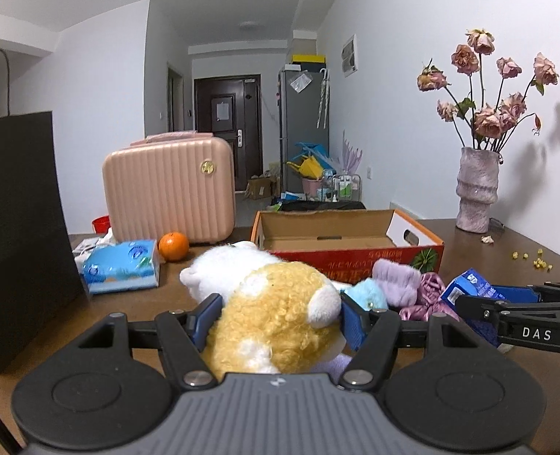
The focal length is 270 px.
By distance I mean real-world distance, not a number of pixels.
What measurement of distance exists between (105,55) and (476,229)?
10.928 feet

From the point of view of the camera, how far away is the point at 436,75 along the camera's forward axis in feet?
1.43

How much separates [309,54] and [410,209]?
115.34 inches

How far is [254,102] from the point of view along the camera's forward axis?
441.5 cm

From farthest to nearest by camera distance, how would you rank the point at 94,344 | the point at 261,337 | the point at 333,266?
1. the point at 333,266
2. the point at 261,337
3. the point at 94,344

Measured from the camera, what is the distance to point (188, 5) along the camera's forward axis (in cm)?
227.7

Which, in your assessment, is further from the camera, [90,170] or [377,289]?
[90,170]

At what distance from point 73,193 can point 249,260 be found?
330.1cm

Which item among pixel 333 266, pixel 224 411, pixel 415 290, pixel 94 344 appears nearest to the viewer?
pixel 224 411

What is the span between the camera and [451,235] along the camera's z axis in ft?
2.08

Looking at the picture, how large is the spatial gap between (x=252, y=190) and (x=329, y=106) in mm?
1932

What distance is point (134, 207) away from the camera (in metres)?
0.55

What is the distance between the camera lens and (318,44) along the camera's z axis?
3.03 metres

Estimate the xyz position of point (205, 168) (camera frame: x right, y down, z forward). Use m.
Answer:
(-0.154, -0.123, 0.544)

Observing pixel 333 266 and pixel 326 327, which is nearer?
pixel 326 327

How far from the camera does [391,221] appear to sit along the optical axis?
0.62 metres

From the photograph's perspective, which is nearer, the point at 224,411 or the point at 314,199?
the point at 224,411

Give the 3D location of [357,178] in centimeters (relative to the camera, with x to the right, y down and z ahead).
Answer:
(62.3, -39.7, 213.0)

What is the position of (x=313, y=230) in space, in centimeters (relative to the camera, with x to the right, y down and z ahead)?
(7.6, 0.7, 62.5)

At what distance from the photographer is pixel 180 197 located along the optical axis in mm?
556

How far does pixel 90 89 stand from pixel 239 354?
3230 mm

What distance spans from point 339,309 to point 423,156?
4.503 feet

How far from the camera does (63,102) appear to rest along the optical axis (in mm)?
2109
